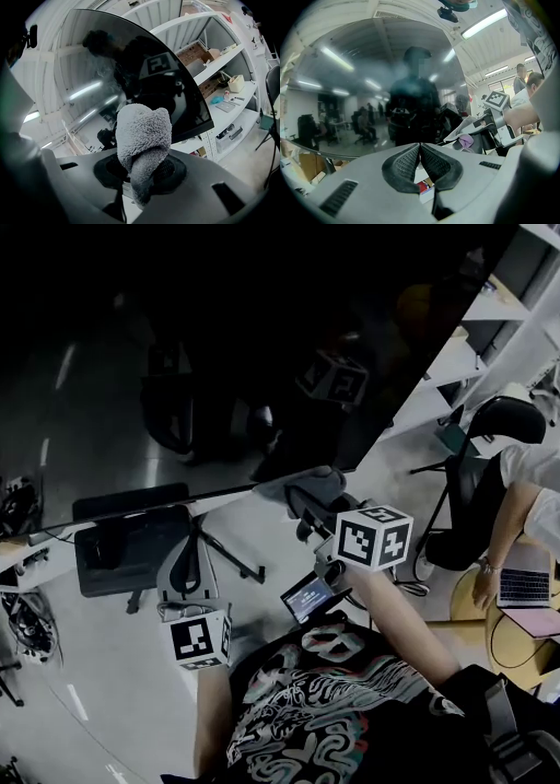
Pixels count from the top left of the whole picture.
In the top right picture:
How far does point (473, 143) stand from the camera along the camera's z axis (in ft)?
0.550

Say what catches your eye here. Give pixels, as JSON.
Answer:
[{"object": "cloth", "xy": [466, 141]}, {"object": "screen", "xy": [390, 96]}]

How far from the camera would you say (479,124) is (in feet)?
0.528

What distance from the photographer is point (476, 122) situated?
6.68 inches
